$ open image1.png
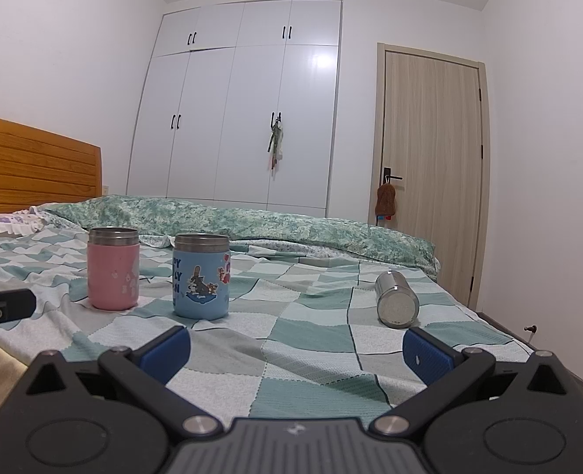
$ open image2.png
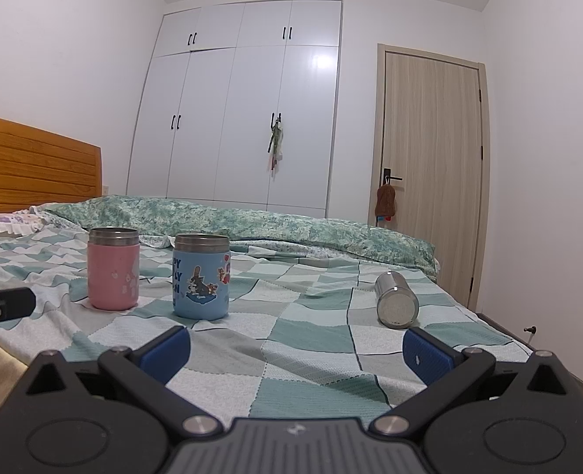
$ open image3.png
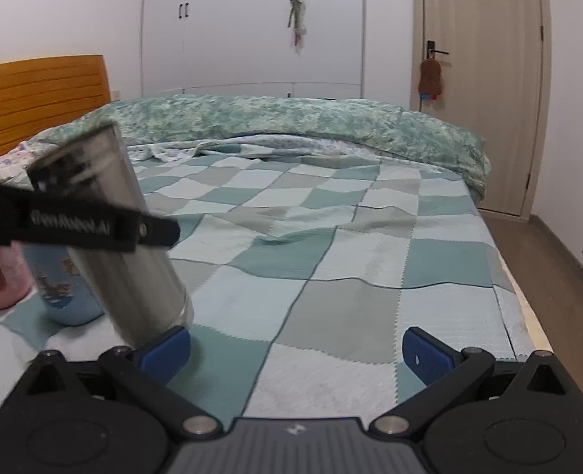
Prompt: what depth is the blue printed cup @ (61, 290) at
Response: 0.24 meters

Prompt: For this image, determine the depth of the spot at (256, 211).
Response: 0.52 meters

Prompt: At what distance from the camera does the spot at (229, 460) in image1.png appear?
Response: 0.05 meters

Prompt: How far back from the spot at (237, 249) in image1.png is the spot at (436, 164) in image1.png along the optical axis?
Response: 1.10 meters

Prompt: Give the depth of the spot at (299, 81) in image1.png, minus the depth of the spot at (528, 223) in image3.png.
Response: 0.56 meters

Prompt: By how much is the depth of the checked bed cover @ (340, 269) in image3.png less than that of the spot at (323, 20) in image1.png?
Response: 1.97 meters

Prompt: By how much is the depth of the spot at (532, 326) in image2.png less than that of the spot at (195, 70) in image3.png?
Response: 0.68 meters

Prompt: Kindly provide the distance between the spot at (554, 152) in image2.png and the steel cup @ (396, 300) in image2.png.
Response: 1.70 meters

